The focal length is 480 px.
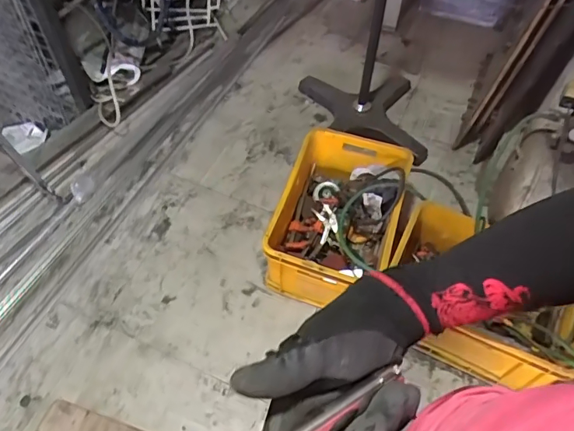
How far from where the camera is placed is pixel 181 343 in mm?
1540

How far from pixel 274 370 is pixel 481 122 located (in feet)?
6.050

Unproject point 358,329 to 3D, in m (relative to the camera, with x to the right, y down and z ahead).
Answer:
(0.054, 0.086, 0.362)

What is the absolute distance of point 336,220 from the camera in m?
1.599

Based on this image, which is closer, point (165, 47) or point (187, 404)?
point (187, 404)

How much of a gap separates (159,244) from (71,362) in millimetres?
459

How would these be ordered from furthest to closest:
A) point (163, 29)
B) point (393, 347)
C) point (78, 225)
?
point (163, 29), point (78, 225), point (393, 347)

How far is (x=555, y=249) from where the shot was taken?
398 millimetres

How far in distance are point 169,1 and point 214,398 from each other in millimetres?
1801

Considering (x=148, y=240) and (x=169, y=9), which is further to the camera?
(x=169, y=9)

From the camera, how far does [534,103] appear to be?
1881 mm

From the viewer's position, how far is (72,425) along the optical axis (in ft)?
3.060

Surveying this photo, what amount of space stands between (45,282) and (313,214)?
938 millimetres

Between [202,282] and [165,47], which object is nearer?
[202,282]

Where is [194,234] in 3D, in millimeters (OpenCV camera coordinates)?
(-342, 70, 1763)

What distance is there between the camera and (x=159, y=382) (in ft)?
4.723

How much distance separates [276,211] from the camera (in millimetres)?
1520

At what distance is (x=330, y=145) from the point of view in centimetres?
171.8

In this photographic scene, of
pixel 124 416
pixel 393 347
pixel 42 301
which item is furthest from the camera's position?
pixel 42 301

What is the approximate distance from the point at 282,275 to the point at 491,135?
1134 millimetres

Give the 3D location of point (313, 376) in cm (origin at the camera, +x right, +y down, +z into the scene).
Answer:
(1.9, 11.7, 34.8)

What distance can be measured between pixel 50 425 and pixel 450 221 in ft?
3.805

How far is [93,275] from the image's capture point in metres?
1.652
